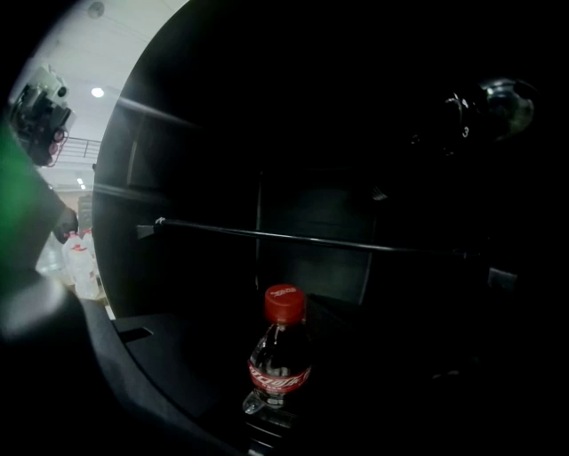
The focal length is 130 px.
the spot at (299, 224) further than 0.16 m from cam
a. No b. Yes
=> b.
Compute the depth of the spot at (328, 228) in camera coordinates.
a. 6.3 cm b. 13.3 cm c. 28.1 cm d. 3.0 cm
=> c.
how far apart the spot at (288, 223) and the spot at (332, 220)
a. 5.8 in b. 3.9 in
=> b.
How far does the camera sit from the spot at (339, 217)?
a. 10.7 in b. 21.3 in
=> a.
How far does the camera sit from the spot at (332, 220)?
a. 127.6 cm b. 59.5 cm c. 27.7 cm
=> c.
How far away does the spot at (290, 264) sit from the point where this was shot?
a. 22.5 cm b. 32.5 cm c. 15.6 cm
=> b.
